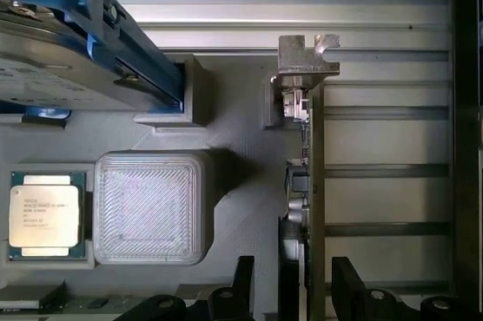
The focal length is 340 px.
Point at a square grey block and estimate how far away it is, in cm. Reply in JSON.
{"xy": [148, 208], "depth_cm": 8.3}
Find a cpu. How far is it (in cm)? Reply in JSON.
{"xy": [43, 213], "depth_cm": 20.5}
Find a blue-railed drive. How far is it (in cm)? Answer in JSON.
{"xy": [41, 71], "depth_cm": 12.2}
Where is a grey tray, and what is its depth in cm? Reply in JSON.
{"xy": [242, 122], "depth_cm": 22.6}
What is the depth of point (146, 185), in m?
0.083
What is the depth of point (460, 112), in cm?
21.7
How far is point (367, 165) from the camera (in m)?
0.232
